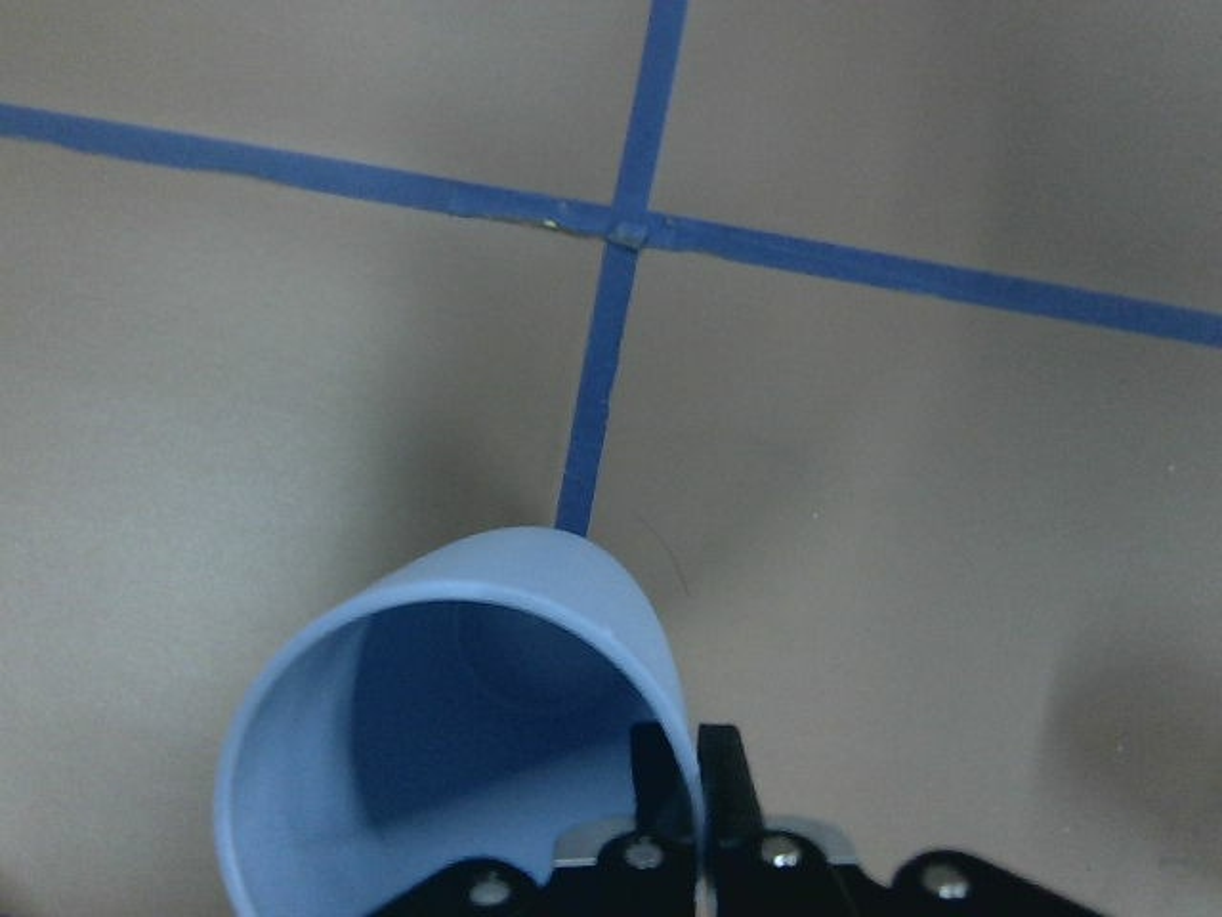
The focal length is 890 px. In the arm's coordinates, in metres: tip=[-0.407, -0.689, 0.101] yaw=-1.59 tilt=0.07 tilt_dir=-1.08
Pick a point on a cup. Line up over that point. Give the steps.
Cup: at (447, 717)
Going straight down, the gripper lands at: (638, 625)
Gap right in the picture ≈ -0.051 m
Gap up in the picture ≈ -0.009 m
Picture right, in the arm's axes = (cos(yaw), sin(yaw)) = (cos(-1.59), sin(-1.59)) = (-0.019, -1.000)
Picture up, in the arm's axes = (-sin(yaw), cos(yaw)) = (1.000, -0.019)
Move = gap right × picture right + gap up × picture up = -0.051 × (-0.019, -1.000) + (-0.009) × (1.000, -0.019) = (-0.008, 0.051) m
Target = tip + move = (-0.407, -0.689) + (-0.008, 0.051) = (-0.415, -0.638) m
Distance to move = √((-0.008)² + 0.051²) = 0.052 m
Already lined up (within 0.02 m)? 0.052 ≥ 0.02, so no
